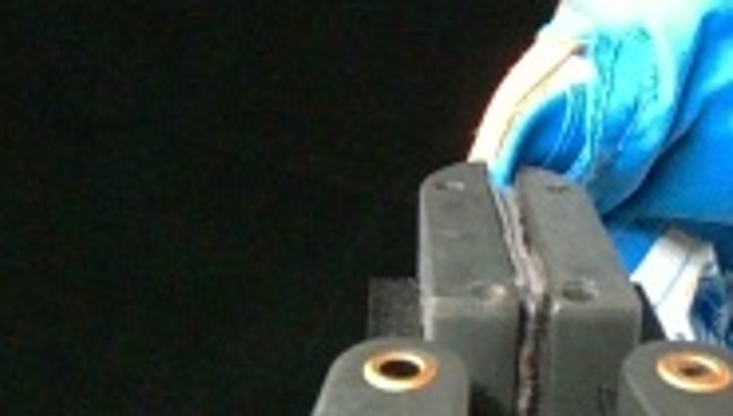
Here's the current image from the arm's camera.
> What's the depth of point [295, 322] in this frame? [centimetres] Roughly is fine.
132 cm
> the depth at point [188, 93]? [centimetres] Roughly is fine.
114 cm
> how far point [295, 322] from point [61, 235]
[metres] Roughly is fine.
0.36 m
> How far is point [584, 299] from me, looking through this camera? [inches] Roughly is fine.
3 in
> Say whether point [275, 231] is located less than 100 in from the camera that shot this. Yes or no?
yes
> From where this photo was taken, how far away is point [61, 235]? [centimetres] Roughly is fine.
115 cm
